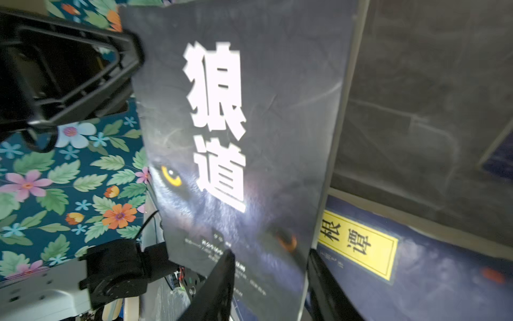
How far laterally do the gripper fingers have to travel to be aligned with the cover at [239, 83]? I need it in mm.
13 left
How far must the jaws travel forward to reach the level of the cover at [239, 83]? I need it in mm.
36
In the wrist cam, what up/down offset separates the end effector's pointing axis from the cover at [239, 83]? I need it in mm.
77 up
